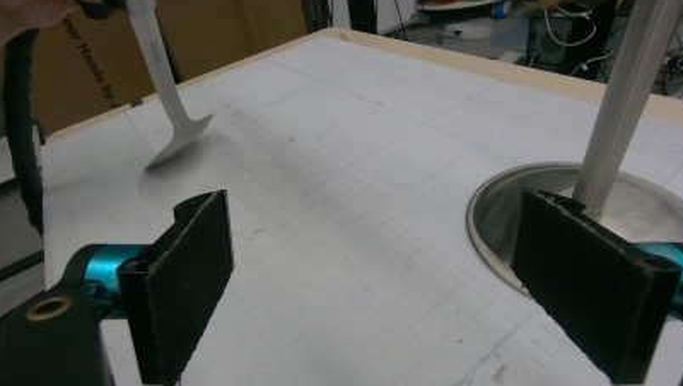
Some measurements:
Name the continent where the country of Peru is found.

South America

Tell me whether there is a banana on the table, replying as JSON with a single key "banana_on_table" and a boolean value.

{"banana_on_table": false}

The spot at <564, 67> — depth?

158.3 cm

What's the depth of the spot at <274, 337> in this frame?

22.6 cm

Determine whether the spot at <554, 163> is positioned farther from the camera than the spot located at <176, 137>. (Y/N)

N

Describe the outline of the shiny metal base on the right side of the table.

Round, like a disc

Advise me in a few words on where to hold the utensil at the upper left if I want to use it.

By its handle, not the flat end

